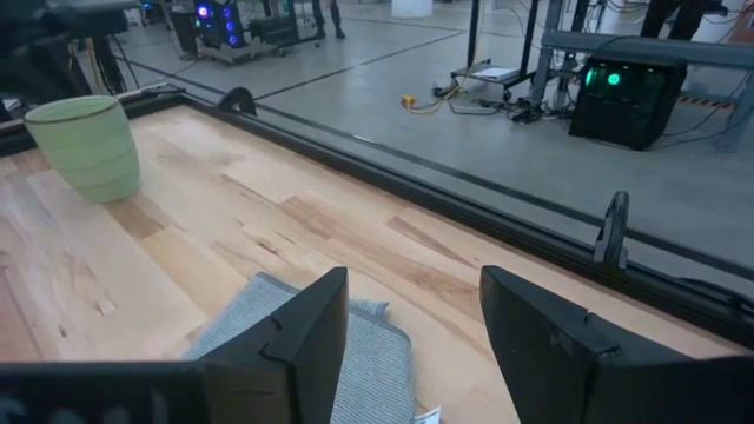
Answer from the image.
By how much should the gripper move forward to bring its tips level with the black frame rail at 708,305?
Looking down the gripper's axis, the fingertips are behind the black frame rail at 708,305 by 0.134 m.
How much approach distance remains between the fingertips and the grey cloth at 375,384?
Along where the gripper points, the separation between its tips and the grey cloth at 375,384 is 0.086 m.
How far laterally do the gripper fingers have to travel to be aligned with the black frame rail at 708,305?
Lining my fingers up with the black frame rail at 708,305 takes a sideways move of 0.224 m to the right.
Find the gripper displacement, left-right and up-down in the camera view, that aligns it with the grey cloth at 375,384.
Along its own axes, the gripper should go toward the grey cloth at 375,384 by 0.013 m to the left and 0.125 m down.
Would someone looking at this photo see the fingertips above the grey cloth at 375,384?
Yes.
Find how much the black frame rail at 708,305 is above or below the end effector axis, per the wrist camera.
In the wrist view, the vertical jog that puts the tool tip in line with the black frame rail at 708,305 is 0.100 m down.
